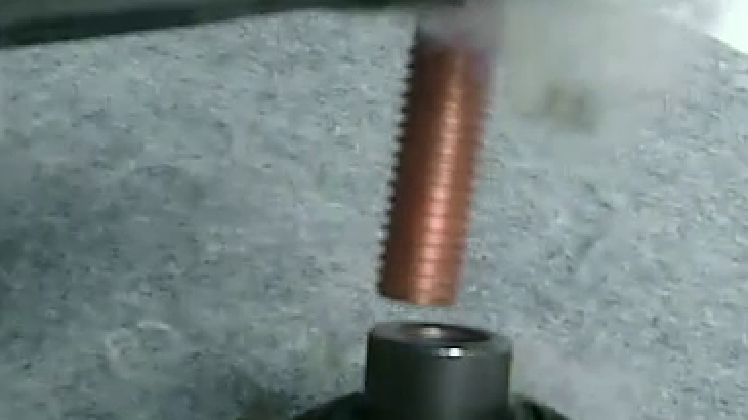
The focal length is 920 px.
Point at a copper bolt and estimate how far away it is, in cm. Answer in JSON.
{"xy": [445, 103], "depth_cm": 9.6}
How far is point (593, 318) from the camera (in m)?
0.286
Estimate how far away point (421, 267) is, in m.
0.096
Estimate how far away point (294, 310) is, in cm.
25.7
